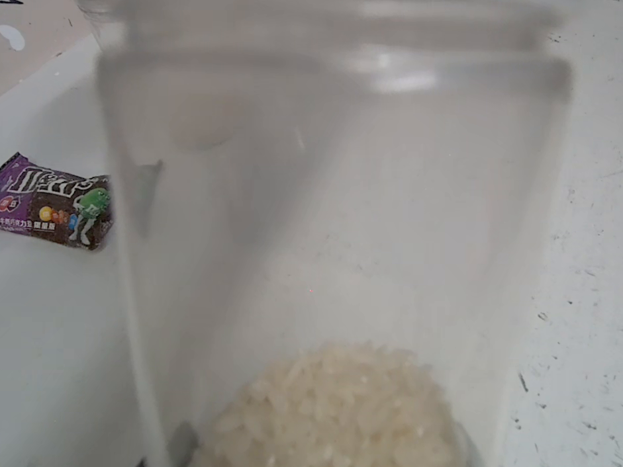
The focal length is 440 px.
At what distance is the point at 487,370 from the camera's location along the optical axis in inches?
8.46

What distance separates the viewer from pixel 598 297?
21.8 cm

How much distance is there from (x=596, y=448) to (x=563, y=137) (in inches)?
7.06

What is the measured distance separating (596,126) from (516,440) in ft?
0.650

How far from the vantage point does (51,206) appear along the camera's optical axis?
29.2 cm

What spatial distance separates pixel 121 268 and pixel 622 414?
10.32 inches

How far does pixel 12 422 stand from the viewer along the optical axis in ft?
0.761

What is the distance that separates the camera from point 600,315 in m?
0.212

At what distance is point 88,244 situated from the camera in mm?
276

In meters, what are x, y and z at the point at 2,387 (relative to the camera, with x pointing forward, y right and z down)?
(0.244, -0.162, 0.074)

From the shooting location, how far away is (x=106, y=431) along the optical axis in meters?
0.221

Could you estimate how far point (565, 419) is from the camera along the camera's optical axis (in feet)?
0.627

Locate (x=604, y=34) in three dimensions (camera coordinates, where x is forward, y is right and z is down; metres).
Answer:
(0.335, 0.230, -0.147)

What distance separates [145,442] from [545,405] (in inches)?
6.96

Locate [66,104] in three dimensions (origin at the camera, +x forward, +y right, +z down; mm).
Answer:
(403, -226, -113)

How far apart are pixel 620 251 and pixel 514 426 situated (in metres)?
0.106

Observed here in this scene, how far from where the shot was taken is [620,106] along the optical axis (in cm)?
28.8
